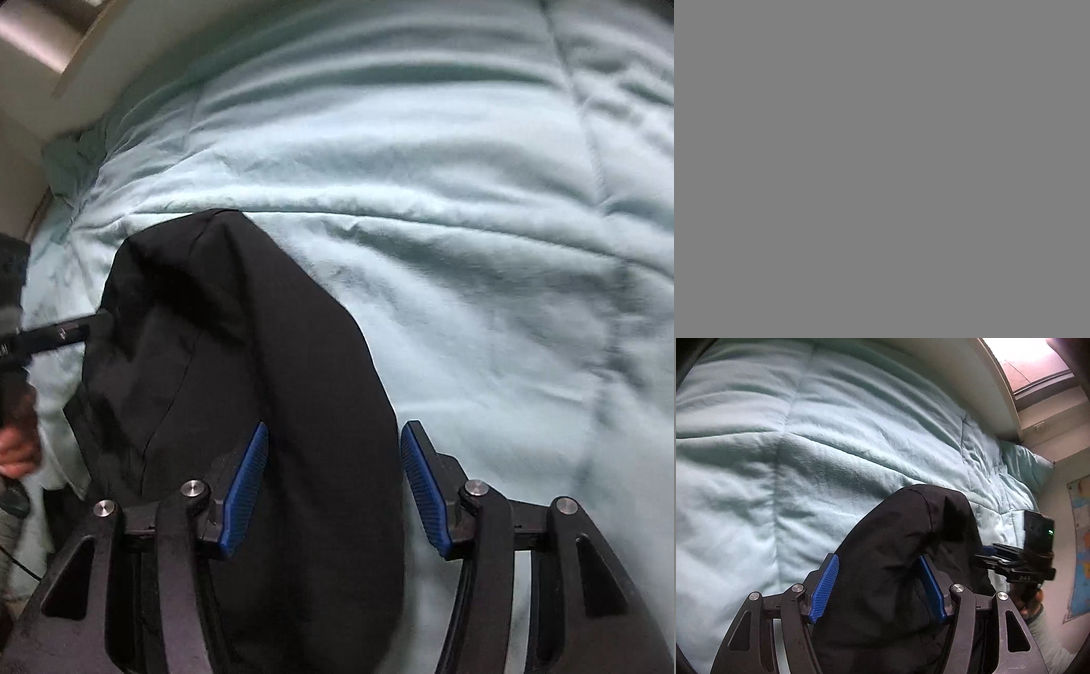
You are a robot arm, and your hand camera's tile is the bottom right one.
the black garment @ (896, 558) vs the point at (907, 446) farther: the point at (907, 446)
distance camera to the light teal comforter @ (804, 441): 11.4 cm
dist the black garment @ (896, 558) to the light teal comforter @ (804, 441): 12.2 cm
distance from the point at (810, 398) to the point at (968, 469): 32.0 cm
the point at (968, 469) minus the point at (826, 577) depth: 21.4 cm
